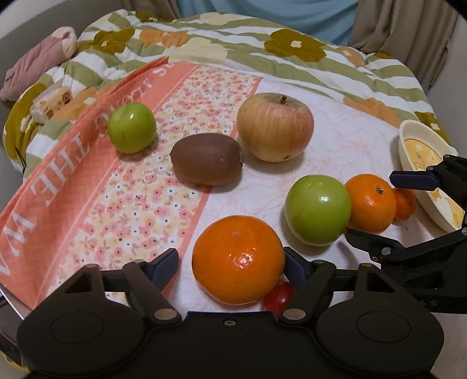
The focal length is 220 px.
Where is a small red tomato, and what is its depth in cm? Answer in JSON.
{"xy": [276, 300], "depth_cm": 13.0}
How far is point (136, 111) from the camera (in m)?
0.187
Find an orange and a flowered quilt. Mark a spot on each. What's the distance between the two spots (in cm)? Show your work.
Orange: pixel (239, 257), depth ~ 12.2 cm
Flowered quilt: pixel (375, 84), depth ~ 61.3 cm
Difference in the image plane ~ 74.3 cm
Depth difference = 61.3 - 12.2 = 49.1 cm
Distance = sqrt(difference in the image plane**2 + depth difference**2) = sqrt(74.3**2 + 49.1**2) = 89.1 cm
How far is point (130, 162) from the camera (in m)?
0.212
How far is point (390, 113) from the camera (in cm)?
56.4
